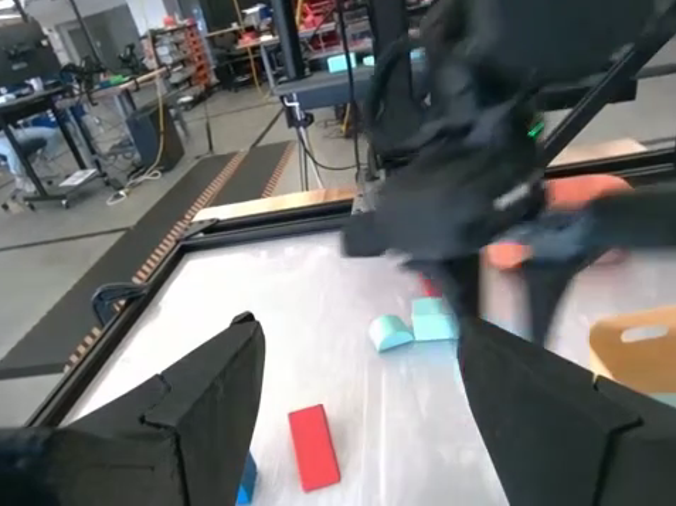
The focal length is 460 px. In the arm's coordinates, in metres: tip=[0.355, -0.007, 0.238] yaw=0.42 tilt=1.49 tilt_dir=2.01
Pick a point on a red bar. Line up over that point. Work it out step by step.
Red bar: at (311, 447)
Where the gripper would land: below the picture
Gap right in the picture: about -0.060 m
Gap up in the picture: about 0.159 m
Picture right, in the arm's axes = (cos(yaw), sin(yaw)) = (cos(0.42), sin(0.42)) = (0.913, 0.408)
Picture up, in the arm's axes = (-sin(yaw), cos(yaw)) = (-0.408, 0.913)
Move = gap right * picture right + gap up * picture up = -0.060 * (0.913, 0.408) + 0.159 * (-0.408, 0.913) = (-0.120, 0.121) m
New position = tip + move = (0.355, -0.007) + (-0.120, 0.121) = (0.235, 0.114) m
Distance to move = sqrt((-0.120)^2 + 0.121^2) = 0.170 m
Lined up to begin with (within 0.02 m)? 0.170 >= 0.02, so no
